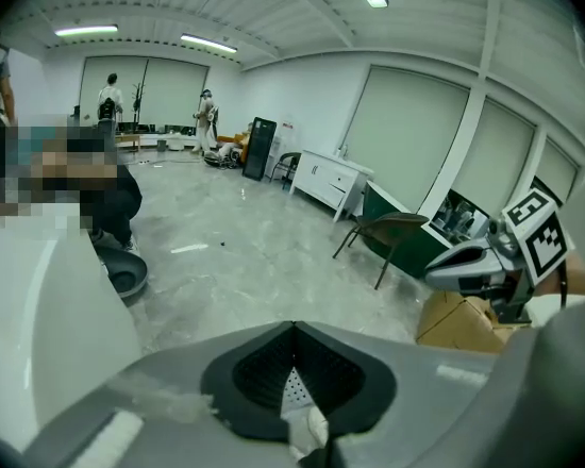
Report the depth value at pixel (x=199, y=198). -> 1.58 m
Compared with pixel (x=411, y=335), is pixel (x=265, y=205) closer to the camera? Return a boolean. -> false
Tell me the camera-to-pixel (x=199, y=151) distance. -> 3.74 m
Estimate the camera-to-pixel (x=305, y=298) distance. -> 0.92 m
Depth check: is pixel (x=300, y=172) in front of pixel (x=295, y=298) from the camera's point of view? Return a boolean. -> false
